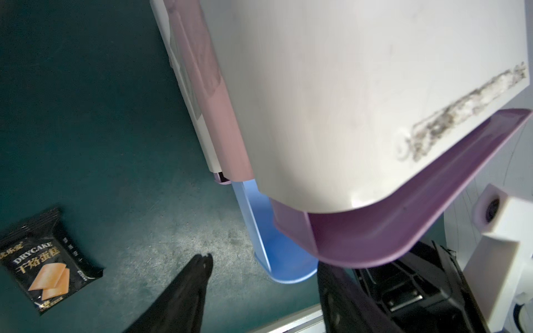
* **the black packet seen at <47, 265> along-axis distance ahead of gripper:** 0.055 m
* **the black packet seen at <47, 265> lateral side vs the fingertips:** left
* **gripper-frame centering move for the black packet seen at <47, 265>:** left by 0.208 m / down by 0.075 m
